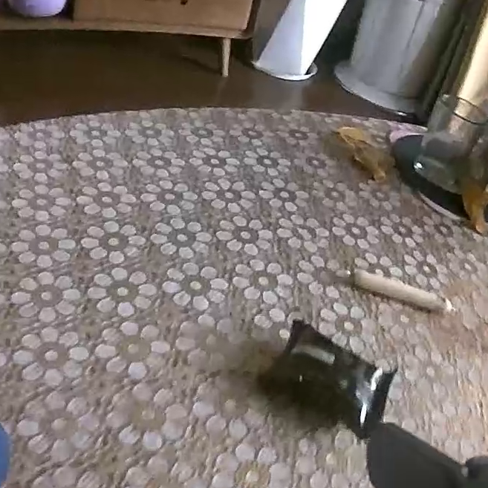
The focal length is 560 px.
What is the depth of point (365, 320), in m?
0.373
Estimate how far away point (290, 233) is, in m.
0.417
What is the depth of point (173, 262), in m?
0.379
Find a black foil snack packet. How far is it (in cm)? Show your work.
Pixel: (317, 373)
Endpoints: (282, 354), (383, 410)
Size in pixels = √((383 - 282)² + (410 - 354)²) = 115 px
Real size ≈ 6.9 cm
Distance = focal length · real size / size in pixels = 560 · 6.9 / 115 = 33.6 cm
